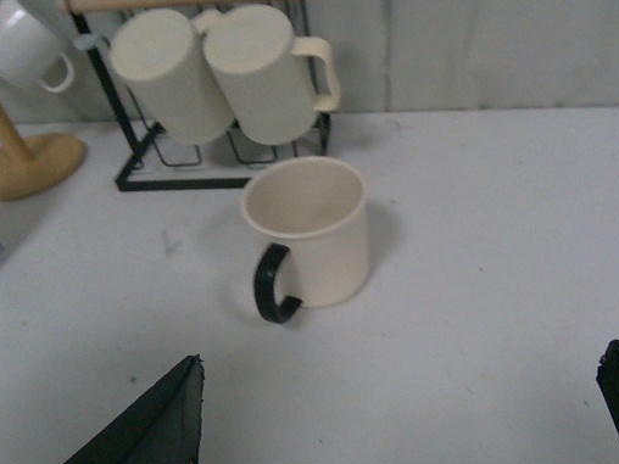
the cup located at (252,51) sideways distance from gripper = left by 8 cm
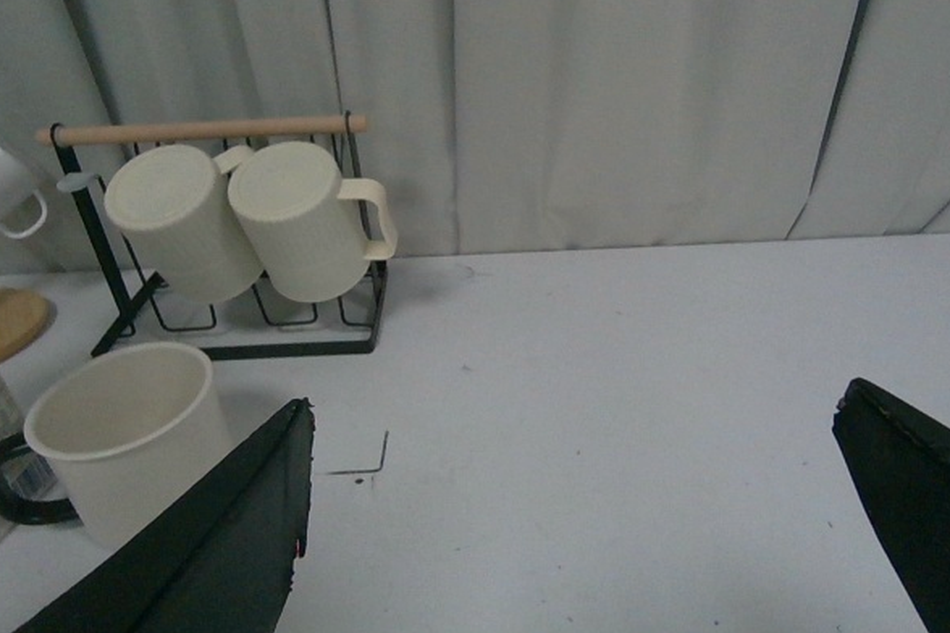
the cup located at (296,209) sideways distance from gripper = left by 14 cm
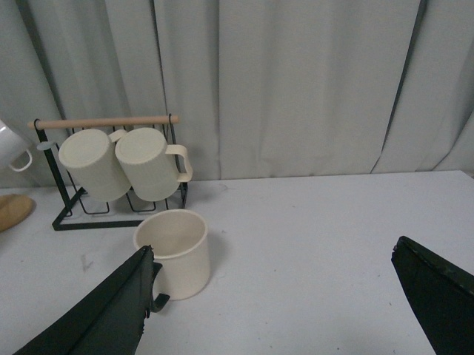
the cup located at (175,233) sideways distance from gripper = left by 10 cm
